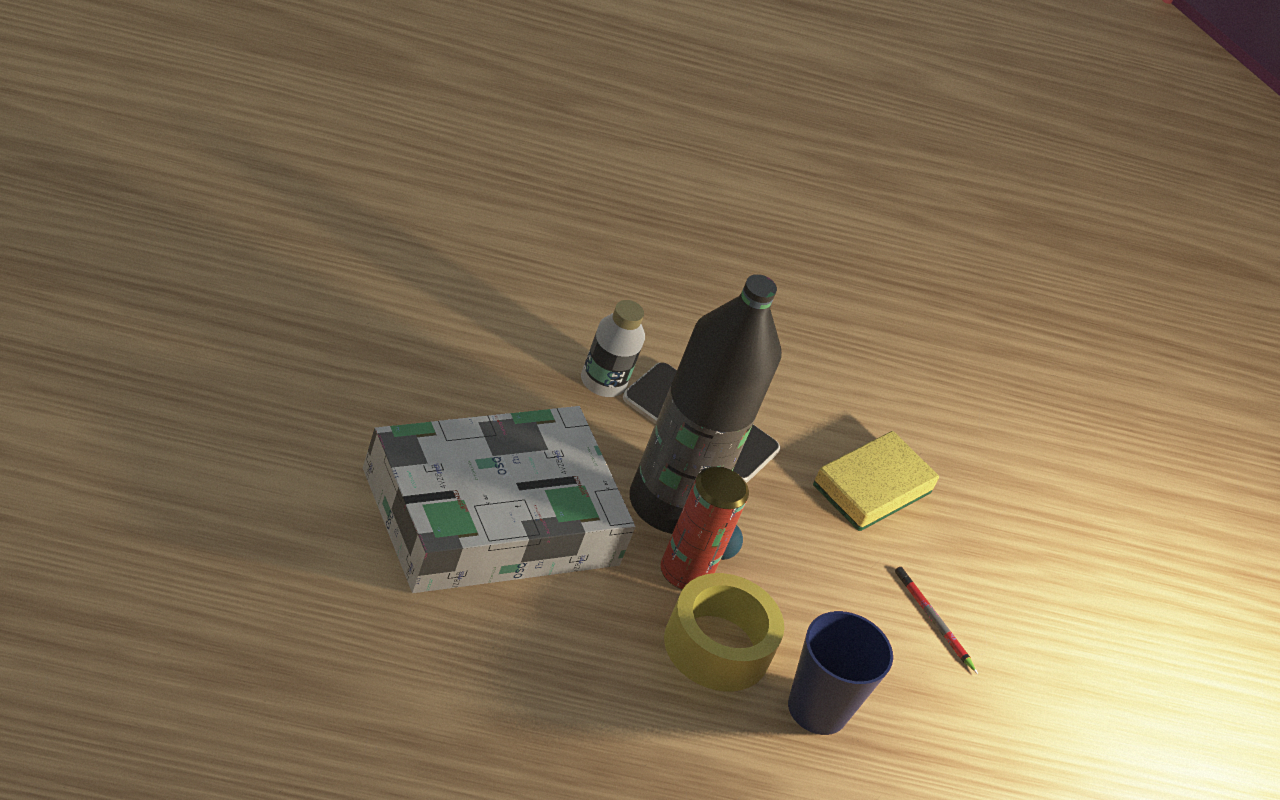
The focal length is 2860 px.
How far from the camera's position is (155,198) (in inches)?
117.29

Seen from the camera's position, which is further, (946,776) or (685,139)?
(685,139)

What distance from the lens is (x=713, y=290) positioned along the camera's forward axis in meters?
3.112

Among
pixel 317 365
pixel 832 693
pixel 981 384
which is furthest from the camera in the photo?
pixel 981 384

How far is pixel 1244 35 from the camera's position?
368.7cm

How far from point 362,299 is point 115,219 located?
0.266m

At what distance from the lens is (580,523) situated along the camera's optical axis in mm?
2744

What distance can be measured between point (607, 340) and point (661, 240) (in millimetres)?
270

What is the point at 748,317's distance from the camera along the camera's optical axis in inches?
105.21

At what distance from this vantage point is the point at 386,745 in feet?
8.471

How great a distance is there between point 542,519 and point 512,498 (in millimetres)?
36

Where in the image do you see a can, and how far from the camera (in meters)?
[704, 525], 2.732 meters

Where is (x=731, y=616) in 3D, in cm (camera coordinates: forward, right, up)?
(278.8, 8.9, -21.1)

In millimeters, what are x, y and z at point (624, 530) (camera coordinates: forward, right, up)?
(2759, -15, -126)

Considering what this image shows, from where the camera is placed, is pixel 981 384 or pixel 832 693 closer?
pixel 832 693

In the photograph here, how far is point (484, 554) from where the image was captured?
8.871 feet

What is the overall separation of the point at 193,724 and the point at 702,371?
1.892ft

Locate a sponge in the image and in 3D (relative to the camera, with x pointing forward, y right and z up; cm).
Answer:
[875,480], at (294.0, 24.2, -8.3)

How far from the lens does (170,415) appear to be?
278.1cm
